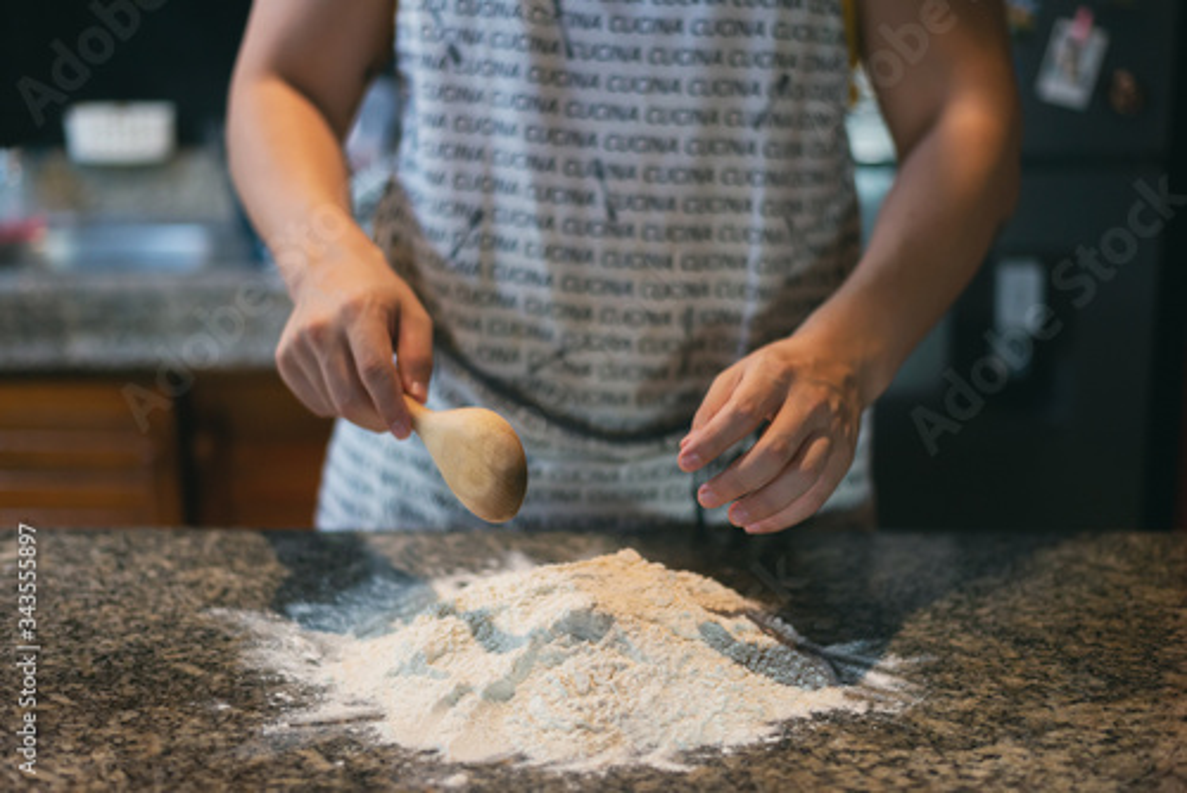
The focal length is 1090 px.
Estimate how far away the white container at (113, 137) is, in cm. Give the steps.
Opposite edges: (64, 132), (175, 132)
True span ≈ 23.3 cm
Span in pixels = 175 - 64 = 111 px
Distance = focal length · true span / span in pixels = 1090 · 23.3 / 111 = 228.8 cm
